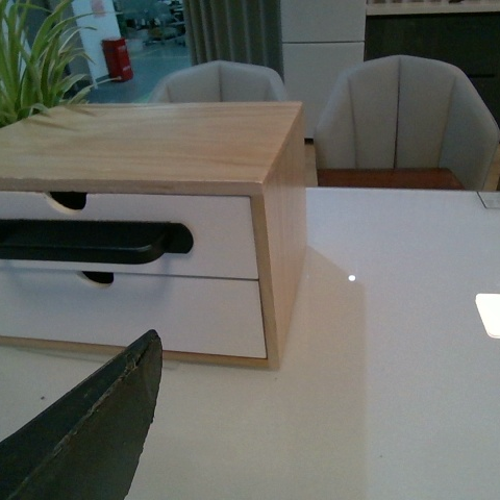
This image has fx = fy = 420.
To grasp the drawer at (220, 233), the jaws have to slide left.
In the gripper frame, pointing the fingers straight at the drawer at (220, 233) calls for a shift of 2.9 inches to the left and 3.5 inches down.
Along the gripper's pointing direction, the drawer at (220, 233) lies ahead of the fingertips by 9.1 inches.
